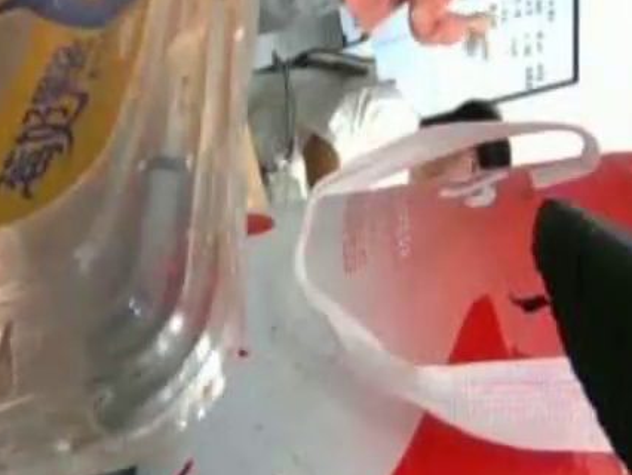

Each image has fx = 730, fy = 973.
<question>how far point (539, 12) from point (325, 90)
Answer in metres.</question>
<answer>about 1.01 m</answer>
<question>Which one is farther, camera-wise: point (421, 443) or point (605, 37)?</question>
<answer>point (605, 37)</answer>
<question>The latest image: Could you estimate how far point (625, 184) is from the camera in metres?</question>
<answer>about 0.31 m</answer>
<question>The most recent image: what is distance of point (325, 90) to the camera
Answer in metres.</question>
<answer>about 2.49 m</answer>
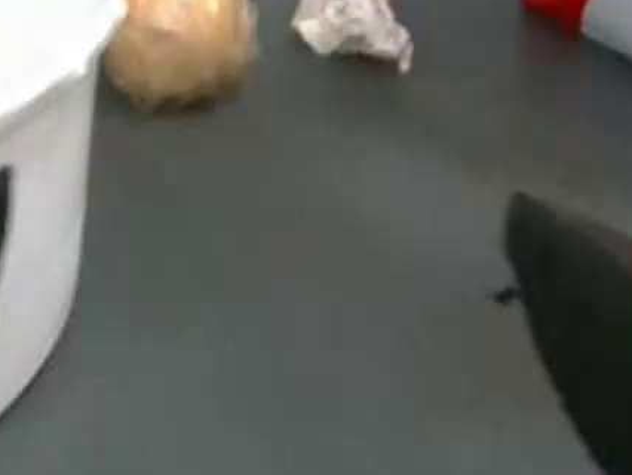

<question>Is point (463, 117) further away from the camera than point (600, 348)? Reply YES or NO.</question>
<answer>YES</answer>
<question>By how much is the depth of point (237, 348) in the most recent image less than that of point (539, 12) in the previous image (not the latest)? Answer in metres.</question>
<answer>2.72 m</answer>
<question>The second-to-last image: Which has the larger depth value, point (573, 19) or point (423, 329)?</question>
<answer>point (573, 19)</answer>
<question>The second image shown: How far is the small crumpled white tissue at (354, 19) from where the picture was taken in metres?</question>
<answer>about 0.44 m</answer>
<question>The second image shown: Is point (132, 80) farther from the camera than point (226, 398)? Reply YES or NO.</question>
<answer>YES</answer>
